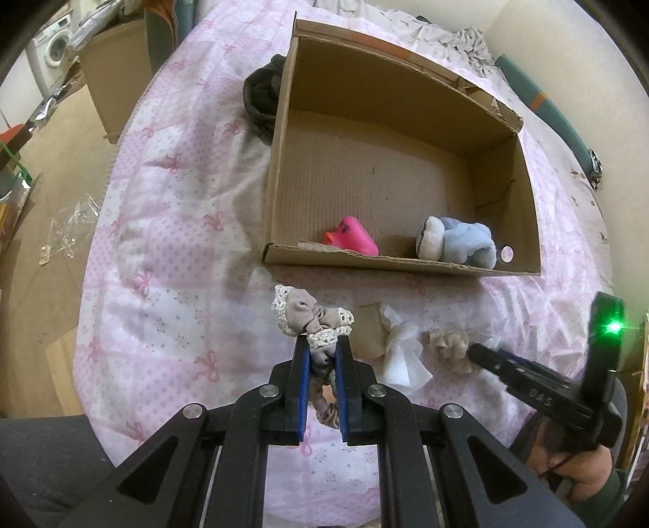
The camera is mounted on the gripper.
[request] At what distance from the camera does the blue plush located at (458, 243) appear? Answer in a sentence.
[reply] As far as I can tell, the blue plush located at (458, 243) is 19.9 cm from the camera.
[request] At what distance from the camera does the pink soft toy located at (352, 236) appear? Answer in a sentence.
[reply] As far as I can tell, the pink soft toy located at (352, 236) is 20.3 cm from the camera.
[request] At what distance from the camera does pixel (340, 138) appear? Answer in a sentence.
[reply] As far as I can tell, pixel (340, 138) is 24.7 cm from the camera.
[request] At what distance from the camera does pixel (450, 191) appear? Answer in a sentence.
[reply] As far as I can tell, pixel (450, 191) is 28.6 cm from the camera.
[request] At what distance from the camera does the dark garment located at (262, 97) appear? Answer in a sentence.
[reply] As far as I can tell, the dark garment located at (262, 97) is 23.1 cm from the camera.
